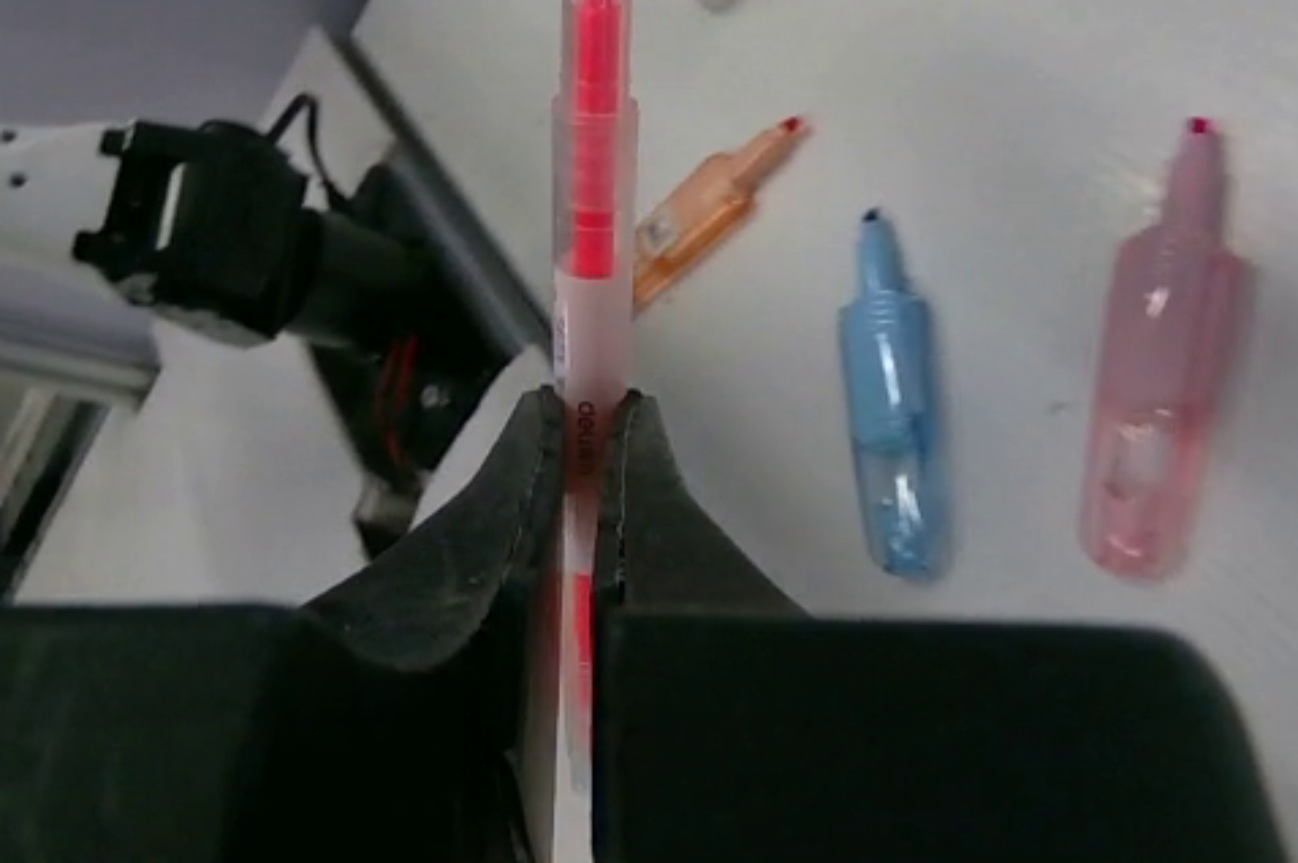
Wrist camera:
Prompt: What is the longest dimension of the pink pen near <1174, 278>? Measure in cm.
Response: About 11.4cm

Prompt: distance camera the pink pen near <1174, 278>
Measure in cm.
Response: About 26.0cm

